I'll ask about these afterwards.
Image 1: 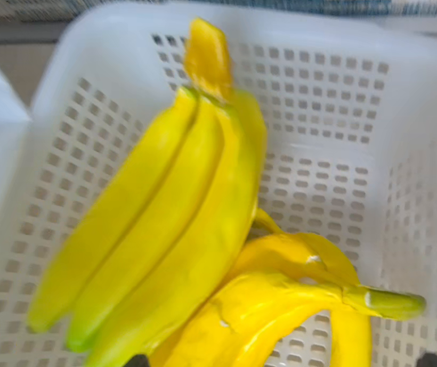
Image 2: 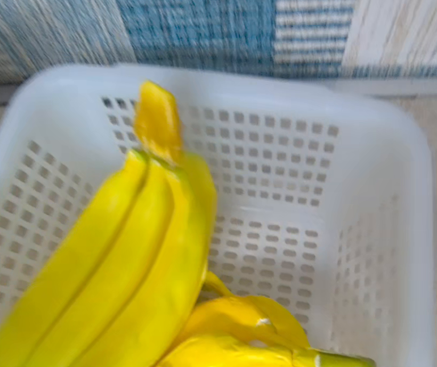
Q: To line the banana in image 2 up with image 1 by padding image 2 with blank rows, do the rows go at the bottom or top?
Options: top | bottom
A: bottom
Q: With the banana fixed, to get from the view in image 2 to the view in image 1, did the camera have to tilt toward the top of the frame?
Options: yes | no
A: no
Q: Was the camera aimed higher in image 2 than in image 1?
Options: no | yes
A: yes
